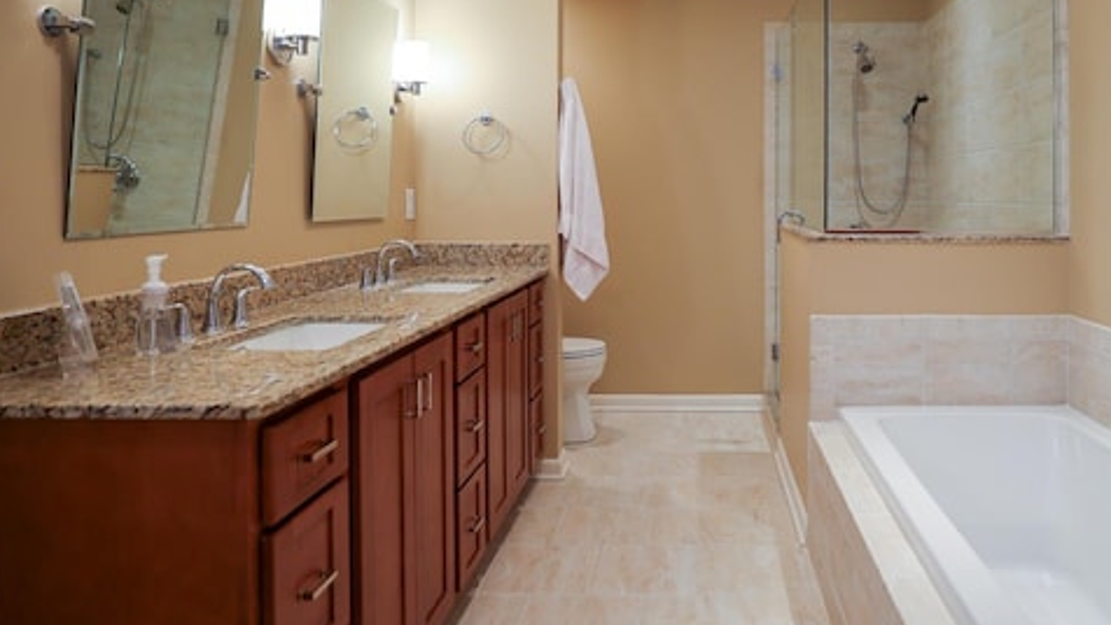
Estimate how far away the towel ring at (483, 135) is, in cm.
340.4
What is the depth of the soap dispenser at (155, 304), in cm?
162.1
